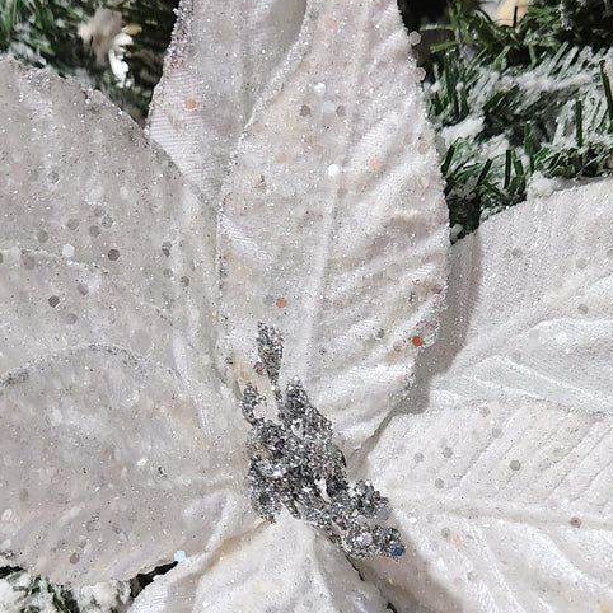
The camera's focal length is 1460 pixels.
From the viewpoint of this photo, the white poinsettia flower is 29.3cm away.
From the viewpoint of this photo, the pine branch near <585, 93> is 33.0cm away.
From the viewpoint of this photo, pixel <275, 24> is 30.7cm away.
